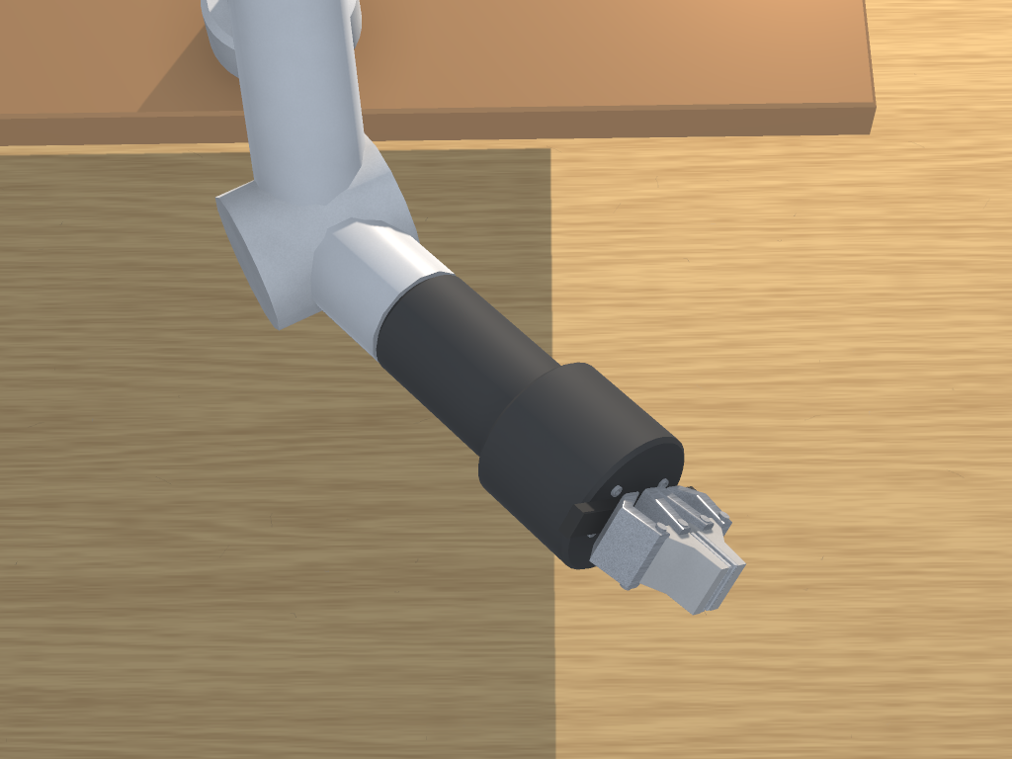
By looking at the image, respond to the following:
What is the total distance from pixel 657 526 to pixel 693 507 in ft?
0.163

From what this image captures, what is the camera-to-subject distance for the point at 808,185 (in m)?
1.818

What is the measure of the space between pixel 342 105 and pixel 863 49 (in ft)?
1.196

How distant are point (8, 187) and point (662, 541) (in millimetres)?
1278

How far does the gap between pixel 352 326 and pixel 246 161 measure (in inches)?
42.31

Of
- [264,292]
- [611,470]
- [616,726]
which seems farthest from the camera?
[616,726]

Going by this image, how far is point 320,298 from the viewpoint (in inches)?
32.31

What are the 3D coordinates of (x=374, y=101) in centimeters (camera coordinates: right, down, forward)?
(-7.3, -15.3, 103.7)

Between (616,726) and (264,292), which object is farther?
(616,726)

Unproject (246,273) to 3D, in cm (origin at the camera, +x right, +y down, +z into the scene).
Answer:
(-11.9, -4.9, 86.1)

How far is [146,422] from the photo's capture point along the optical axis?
5.640 ft

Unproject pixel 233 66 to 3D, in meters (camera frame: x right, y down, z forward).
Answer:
(-0.150, -0.172, 1.034)

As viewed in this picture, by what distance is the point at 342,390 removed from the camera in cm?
172.9

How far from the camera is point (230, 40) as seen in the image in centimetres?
101.7

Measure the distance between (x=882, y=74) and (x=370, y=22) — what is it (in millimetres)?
937

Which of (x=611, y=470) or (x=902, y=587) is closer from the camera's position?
(x=611, y=470)

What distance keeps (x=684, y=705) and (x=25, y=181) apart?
82.3 cm

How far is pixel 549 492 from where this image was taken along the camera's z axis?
733 mm

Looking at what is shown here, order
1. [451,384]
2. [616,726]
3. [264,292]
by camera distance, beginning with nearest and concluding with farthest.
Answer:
1. [451,384]
2. [264,292]
3. [616,726]

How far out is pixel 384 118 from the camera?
40.89 inches

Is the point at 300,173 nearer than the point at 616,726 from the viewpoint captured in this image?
Yes

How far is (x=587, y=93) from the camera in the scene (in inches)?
40.76

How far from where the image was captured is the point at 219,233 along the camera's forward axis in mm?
1812
